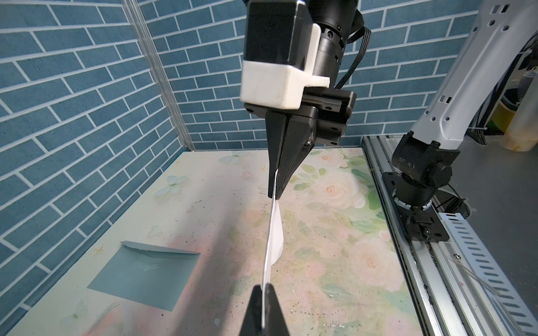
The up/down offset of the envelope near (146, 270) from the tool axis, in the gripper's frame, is 25.5cm down.
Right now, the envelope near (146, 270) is 42.4cm from the gripper tips.
